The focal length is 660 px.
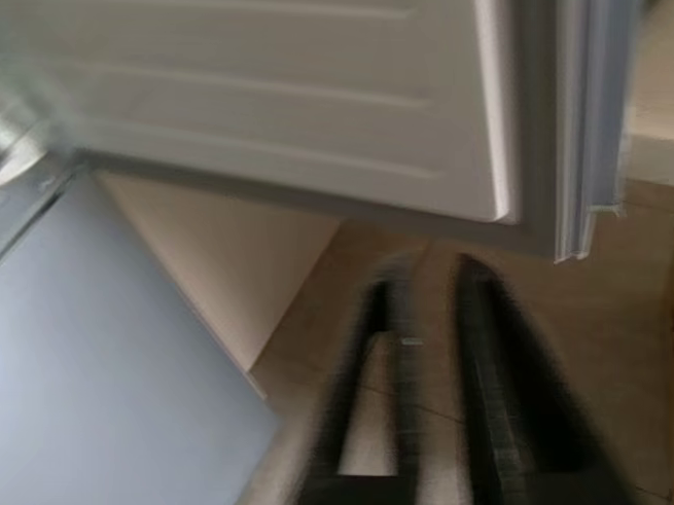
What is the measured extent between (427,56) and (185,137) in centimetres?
23.7

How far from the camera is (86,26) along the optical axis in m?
0.440

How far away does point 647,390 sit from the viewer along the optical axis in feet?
3.857

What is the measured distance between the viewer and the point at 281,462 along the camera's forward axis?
1.244m

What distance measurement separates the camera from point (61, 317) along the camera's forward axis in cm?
76.4

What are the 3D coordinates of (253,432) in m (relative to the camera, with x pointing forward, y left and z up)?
(1.156, 0.144, -0.315)

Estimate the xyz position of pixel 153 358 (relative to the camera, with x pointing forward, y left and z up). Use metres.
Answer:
(0.903, 0.245, -0.143)

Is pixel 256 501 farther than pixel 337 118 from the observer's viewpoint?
Yes

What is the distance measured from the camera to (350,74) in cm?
36.9

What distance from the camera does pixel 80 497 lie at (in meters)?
0.846

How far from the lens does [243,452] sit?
114.4 cm

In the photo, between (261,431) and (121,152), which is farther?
(261,431)

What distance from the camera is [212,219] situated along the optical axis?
1063 mm

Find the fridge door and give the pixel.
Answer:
(228, 76)

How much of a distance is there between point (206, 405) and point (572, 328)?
0.726 meters

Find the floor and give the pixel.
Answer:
(436, 382)

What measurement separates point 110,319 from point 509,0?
66.2cm

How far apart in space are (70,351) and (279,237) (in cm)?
50.8

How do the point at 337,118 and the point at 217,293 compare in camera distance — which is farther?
the point at 217,293
